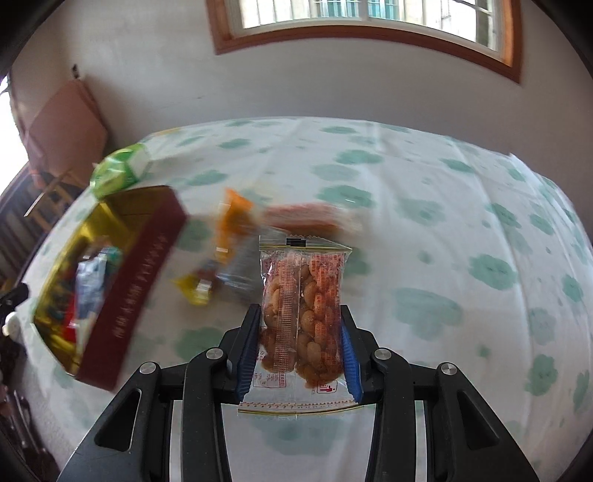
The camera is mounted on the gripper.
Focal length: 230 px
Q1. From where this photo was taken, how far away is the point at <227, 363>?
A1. About 7.2 centimetres

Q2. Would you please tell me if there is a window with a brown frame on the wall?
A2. Yes, there is a brown-framed window on the wall.

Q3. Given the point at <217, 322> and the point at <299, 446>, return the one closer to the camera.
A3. The point at <299, 446>

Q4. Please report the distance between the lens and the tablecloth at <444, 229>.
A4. About 21.5 centimetres

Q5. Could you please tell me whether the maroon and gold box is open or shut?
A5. It is open.

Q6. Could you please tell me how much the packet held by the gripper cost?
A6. I can't tell from the photo.

